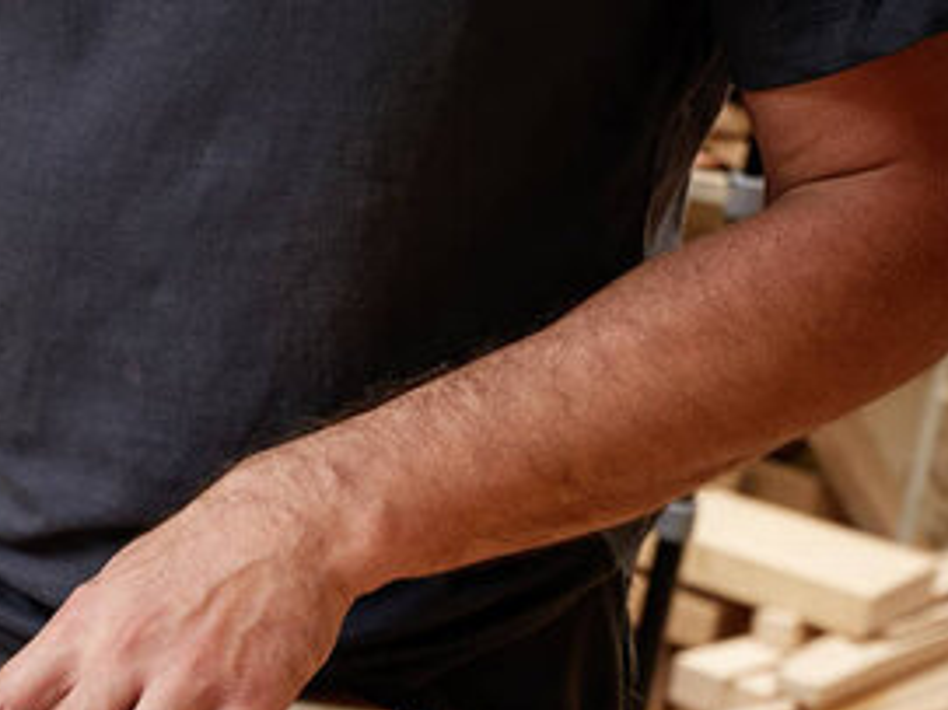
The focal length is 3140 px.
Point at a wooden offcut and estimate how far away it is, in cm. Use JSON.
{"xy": [802, 564], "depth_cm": 241.7}
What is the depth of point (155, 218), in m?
1.387
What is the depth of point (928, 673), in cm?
247.1
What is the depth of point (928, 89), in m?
1.299
